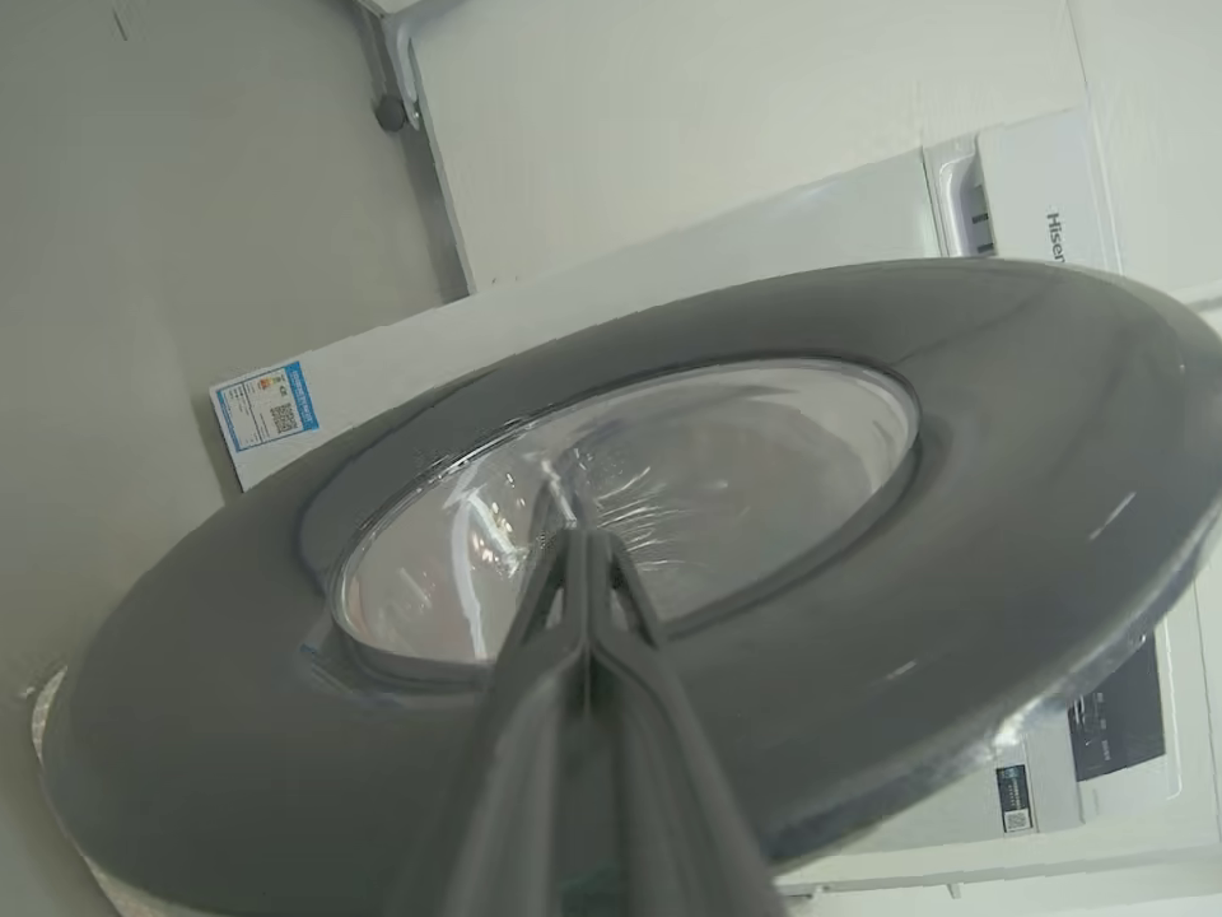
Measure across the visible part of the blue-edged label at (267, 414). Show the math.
Real size ≈ 7.0 cm
Opposite edges: (253, 373), (276, 441)
Apparent size = √((276 − 253)² + (441 − 373)²) = 72 px
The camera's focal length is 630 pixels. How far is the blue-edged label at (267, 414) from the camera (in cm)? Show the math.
Depth = focal length × real size ÷ apparent size = 630 × 7.0 ÷ 72 = 61.2 cm
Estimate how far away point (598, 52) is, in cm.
97.4
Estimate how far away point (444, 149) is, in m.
1.060
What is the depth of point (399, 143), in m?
1.150
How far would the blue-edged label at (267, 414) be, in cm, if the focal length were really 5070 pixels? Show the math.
Depth = focal length × real size ÷ apparent size = 5070 × 7.0 ÷ 72 = 492.9 cm
